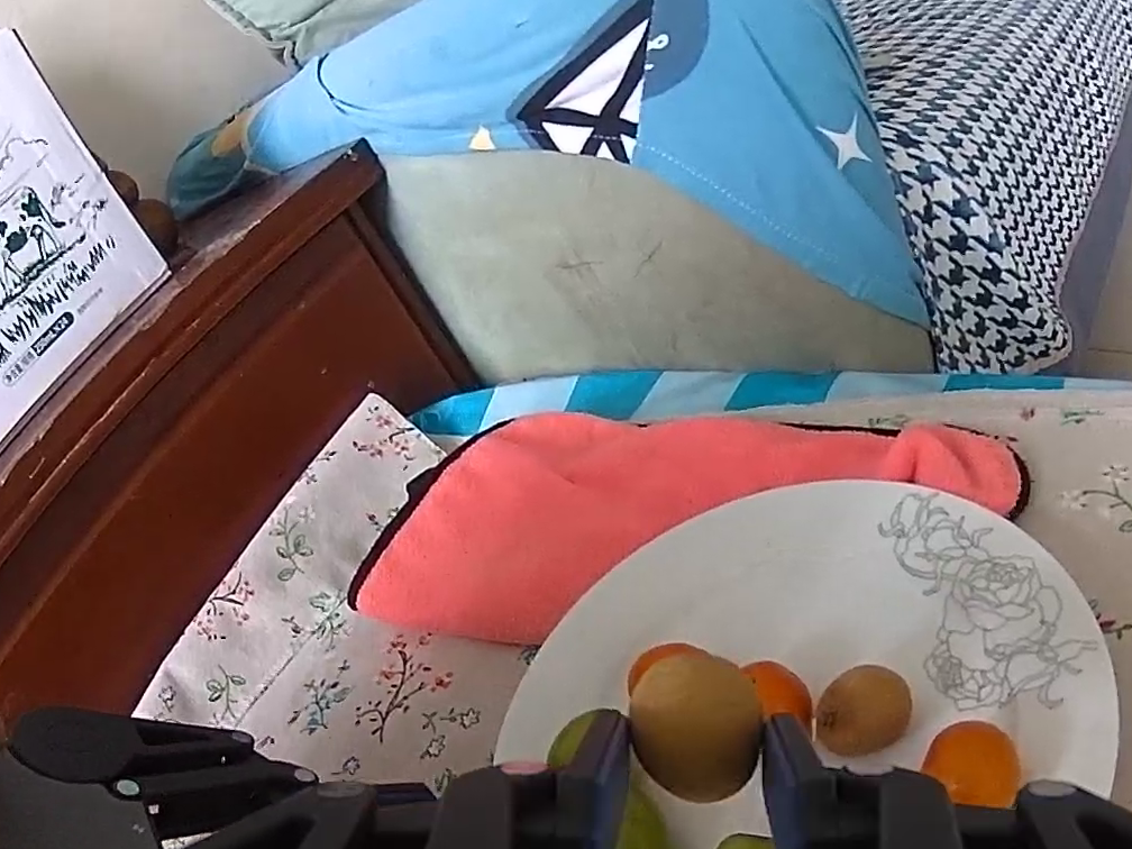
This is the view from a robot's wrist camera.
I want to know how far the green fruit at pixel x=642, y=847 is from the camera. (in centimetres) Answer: It's roughly 23.2 cm from the lens.
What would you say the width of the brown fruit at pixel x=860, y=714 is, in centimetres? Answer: Something like 2.8 cm.
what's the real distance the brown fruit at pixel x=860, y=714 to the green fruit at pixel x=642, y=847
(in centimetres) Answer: Just about 7.4 cm.
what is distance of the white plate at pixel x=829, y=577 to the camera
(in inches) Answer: The white plate at pixel x=829, y=577 sits about 11.8 in away.
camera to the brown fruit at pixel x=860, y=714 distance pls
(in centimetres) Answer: I'd estimate 23.3 cm.
